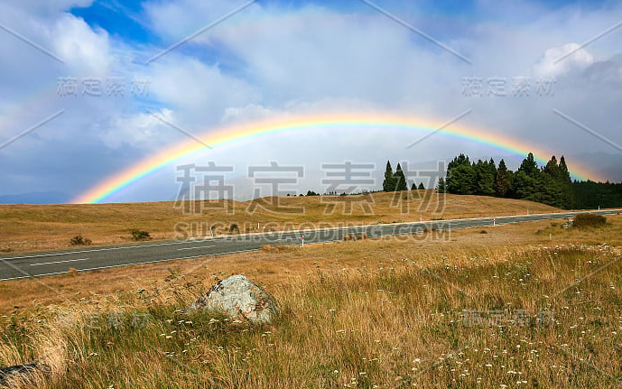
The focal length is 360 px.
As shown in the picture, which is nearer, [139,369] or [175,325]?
[139,369]

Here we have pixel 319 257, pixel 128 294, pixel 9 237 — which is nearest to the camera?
pixel 128 294

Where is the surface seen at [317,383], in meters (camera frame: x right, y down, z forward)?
(0.07, 1.99, 3.71)

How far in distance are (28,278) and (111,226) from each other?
126 ft

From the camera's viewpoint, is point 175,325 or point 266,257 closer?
point 175,325

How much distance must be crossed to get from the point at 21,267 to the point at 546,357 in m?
24.7

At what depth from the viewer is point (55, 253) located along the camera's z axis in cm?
2638

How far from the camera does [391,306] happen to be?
20.8 ft

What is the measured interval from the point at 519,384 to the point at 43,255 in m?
30.1

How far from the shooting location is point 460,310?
6.27 m

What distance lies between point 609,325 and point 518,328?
134 cm

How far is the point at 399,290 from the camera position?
26.3 feet

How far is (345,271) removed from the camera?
11.6 m

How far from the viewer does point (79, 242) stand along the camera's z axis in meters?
32.7

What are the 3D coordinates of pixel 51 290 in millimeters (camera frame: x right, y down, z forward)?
(-9978, 3698, 13548)

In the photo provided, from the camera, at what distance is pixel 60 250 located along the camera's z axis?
28.0m

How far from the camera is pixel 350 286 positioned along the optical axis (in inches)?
349

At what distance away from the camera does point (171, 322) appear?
5.81 metres

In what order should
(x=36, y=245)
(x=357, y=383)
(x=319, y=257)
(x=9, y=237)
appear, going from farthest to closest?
1. (x=9, y=237)
2. (x=36, y=245)
3. (x=319, y=257)
4. (x=357, y=383)

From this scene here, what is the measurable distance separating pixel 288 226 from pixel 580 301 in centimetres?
5025

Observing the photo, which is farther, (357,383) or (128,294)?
(128,294)

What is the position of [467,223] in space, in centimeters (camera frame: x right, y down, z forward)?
(2239, 425, 5125)

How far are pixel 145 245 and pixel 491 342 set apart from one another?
3115 centimetres
